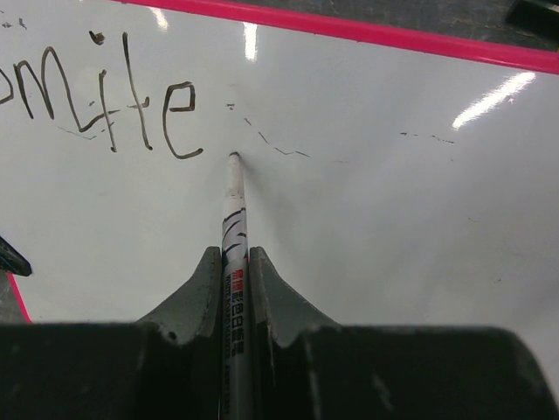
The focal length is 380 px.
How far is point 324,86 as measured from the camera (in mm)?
149

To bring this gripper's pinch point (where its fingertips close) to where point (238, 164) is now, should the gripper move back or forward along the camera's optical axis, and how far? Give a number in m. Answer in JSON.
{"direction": "forward", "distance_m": 0.019}

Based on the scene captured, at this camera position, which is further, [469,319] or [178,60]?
[469,319]

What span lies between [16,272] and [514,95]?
32.6 cm

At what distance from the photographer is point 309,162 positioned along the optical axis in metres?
0.170

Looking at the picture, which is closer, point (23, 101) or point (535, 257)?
point (535, 257)

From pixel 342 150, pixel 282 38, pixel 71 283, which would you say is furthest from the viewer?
pixel 71 283

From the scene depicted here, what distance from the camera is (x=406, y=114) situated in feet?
0.461

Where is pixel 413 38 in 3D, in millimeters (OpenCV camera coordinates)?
(43, -56, 127)

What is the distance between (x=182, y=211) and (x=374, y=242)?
3.87 inches

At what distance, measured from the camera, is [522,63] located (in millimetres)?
123

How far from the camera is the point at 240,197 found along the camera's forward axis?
0.149 metres

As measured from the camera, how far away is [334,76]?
145mm

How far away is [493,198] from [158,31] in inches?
5.79

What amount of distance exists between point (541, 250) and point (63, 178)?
23.7 centimetres

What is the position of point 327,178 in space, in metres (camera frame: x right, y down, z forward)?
(0.021, -0.014, 0.173)

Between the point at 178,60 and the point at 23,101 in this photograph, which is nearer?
the point at 178,60

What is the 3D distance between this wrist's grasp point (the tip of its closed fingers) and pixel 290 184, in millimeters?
47

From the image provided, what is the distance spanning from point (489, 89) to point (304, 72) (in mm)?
63

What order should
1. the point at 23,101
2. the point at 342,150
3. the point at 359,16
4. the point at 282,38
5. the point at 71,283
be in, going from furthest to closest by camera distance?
the point at 359,16 → the point at 71,283 → the point at 23,101 → the point at 342,150 → the point at 282,38

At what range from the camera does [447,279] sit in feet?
0.567

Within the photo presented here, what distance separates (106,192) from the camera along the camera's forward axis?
205mm

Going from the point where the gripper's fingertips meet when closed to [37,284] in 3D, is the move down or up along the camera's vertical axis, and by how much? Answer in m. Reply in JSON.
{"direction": "down", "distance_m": 0.041}

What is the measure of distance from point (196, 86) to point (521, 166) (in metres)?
0.129

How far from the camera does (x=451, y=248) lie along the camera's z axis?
16.4cm

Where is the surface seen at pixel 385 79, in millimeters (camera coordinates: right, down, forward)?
(38, -47, 140)

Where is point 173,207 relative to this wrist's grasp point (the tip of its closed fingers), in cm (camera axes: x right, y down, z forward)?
(-4.1, -1.9, 5.1)
